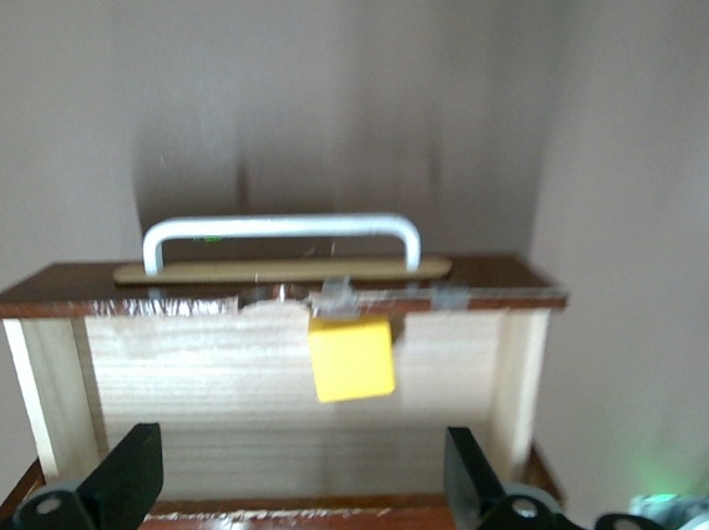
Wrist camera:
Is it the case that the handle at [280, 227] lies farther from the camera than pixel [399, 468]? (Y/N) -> N.
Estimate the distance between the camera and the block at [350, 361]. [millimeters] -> Close to 300 mm.
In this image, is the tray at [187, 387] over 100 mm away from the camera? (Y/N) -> Y.
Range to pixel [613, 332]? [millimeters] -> Around 500 mm.
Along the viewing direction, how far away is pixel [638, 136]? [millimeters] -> Close to 427 mm.
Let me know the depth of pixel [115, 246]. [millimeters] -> Close to 439 mm.
